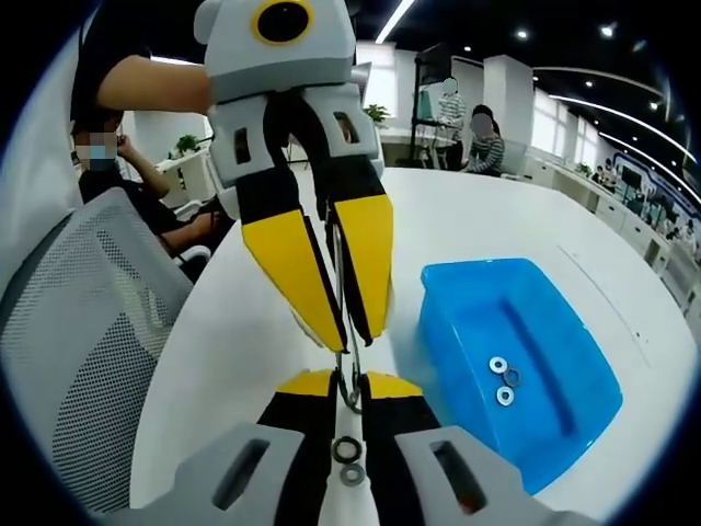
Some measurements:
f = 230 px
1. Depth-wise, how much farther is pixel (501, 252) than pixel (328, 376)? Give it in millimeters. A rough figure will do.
approx. 180 millimetres
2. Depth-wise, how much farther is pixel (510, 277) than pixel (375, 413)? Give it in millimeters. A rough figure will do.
approx. 111 millimetres
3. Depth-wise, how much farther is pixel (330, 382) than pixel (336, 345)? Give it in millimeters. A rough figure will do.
approx. 25 millimetres
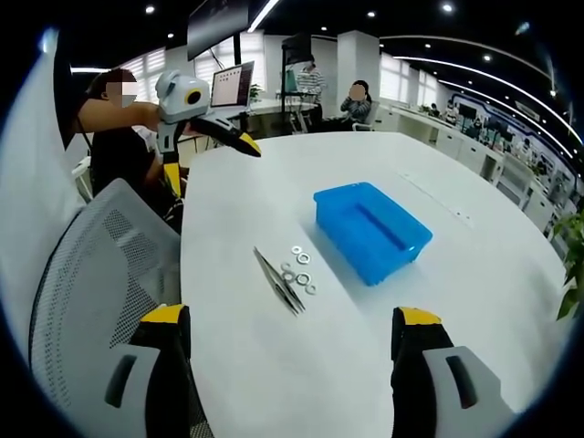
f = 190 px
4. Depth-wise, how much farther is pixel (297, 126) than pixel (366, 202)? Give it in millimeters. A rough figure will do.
approx. 1949 millimetres
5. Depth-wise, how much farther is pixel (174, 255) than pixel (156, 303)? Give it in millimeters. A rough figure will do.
approx. 93 millimetres
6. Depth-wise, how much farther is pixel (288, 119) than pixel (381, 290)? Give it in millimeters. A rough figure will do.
approx. 2032 millimetres
